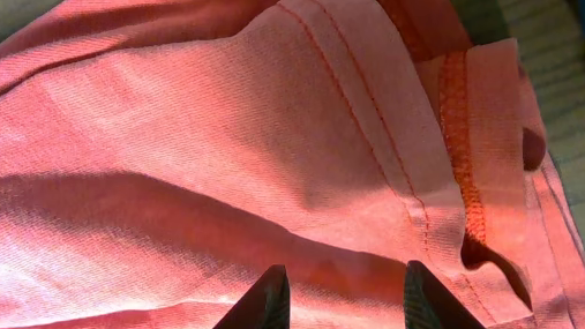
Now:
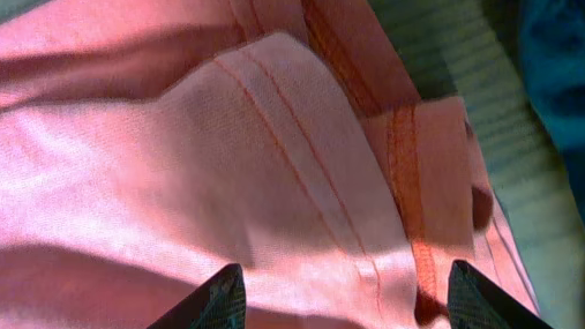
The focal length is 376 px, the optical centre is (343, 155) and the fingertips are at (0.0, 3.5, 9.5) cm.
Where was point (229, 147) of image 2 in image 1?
[288, 79]
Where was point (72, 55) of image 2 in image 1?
[152, 6]
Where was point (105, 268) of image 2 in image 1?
[180, 198]
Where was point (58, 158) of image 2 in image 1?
[142, 95]
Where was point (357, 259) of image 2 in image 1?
[407, 199]
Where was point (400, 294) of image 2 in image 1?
[448, 237]
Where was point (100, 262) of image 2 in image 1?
[177, 193]
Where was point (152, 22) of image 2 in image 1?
out of view
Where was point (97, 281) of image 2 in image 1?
[174, 209]
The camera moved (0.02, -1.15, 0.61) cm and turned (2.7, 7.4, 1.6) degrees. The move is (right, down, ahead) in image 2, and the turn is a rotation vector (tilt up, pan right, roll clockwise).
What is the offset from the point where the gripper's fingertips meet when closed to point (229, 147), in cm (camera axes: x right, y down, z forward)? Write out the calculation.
Same point in image 1: (288, 79)
Lens distortion: small
Corrected for the turn = (288, 79) rotated by (-2.7, -7.4, -1.6) degrees = (236, 98)
Parallax in y = 98 − 147 = -49 px
Pixels from centre = 98 − 155 = -57 px
Depth = (focal length × move down − pixels from centre × move ahead) / parallax = (376 × (-1.15) − (-57) × 0.61) / (-49) = (-432.4 − (-34.77)) / (-49) = -397.63 / (-49) = 8.1 cm
Right of the camera = (x − centre x) × depth / focal length = (229 − 343) × 8.1 / 376 = -2.5 cm
Down from the camera = (y − centre y) × depth / focal length = (147 − 155) × 8.1 / 376 = -0.2 cm
From the fingertips = (right, down, depth) − fingertips = (-2.5, -0.2, 8.1) − (0.0, 3.5, 9.5) = (-2.5, -3.7, -1.4) cm
Is that point where the fingertips would close? no
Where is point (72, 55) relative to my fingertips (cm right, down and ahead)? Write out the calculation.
Same point in image 1: (152, 6)
Lens distortion: small
Corrected for the turn = (152, 6) rotated by (-2.7, -7.4, -1.6) degrees = (86, 22)
Parallax in y = 22 − 55 = -33 px
Pixels from centre = 22 − 155 = -133 px
Depth = (focal length × move down − pixels from centre × move ahead) / parallax = (376 × (-1.15) − (-133) × 0.61) / (-33) = (-432.4 − (-81.13)) / (-33) = -351.27 / (-33) = 10.6 cm
Right of the camera ≈ -7.8 cm
Down from the camera ≈ -2.8 cm
From the fingertips = (right, down, depth) − fingertips = (-7.8, -2.8, 10.6) − (0.0, 3.5, 9.5) = (-7.8, -6.3, 1.1) cm
Is that point where the fingertips would close? no
